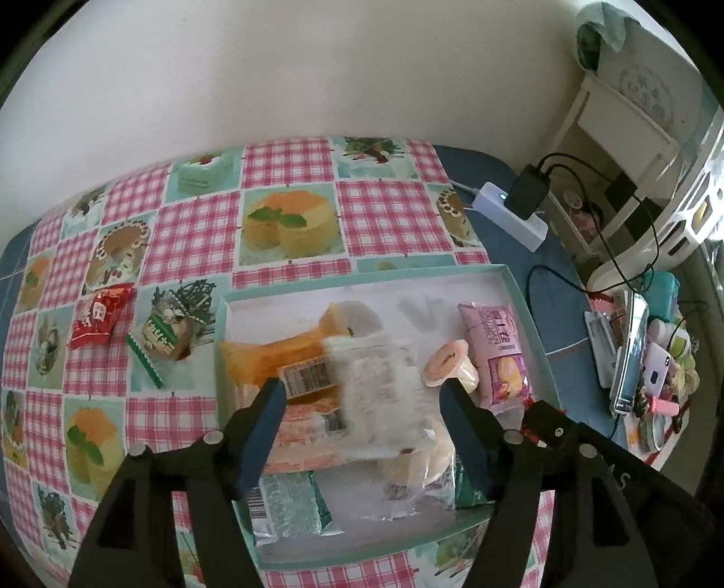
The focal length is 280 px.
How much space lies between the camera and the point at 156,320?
8.30 inches

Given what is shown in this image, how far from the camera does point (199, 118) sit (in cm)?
29.6

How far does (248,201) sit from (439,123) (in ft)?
1.12

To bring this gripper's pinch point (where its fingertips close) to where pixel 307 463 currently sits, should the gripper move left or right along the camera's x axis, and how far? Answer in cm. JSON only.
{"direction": "left", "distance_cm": 3.5}

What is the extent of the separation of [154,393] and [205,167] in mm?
305

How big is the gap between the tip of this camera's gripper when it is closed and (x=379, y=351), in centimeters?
5.5

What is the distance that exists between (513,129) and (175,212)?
23.29 inches

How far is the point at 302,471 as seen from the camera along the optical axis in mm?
170

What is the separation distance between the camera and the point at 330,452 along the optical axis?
16.6cm

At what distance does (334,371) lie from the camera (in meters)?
0.18

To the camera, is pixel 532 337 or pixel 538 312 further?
pixel 538 312

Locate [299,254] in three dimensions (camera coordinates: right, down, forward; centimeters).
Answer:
(-6.4, -5.9, 28.4)

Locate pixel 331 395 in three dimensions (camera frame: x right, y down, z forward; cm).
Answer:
(-2.0, 5.7, 18.1)

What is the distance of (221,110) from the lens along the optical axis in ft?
0.97

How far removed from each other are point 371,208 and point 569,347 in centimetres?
30.8

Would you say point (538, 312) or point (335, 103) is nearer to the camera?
point (538, 312)

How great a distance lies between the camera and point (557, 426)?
0.369 feet

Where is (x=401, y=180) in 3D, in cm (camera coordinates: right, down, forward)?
(5.6, -18.1, 35.3)

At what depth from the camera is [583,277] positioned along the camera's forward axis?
1.127 ft

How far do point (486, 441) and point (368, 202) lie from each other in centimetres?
31.2

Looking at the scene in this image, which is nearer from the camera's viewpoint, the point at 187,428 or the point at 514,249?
the point at 187,428

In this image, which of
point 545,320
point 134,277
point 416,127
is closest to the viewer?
point 134,277

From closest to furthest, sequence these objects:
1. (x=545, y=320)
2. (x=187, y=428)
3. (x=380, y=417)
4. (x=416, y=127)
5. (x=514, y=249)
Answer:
(x=380, y=417) < (x=187, y=428) < (x=545, y=320) < (x=514, y=249) < (x=416, y=127)

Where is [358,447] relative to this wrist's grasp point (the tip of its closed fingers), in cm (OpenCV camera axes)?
(-0.1, 5.1, 3.0)

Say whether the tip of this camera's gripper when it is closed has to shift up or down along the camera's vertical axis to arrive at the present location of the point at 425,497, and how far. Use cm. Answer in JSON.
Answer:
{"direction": "down", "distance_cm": 9.5}

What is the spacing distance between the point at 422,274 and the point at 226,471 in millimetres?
240

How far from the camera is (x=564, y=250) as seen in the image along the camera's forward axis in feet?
1.17
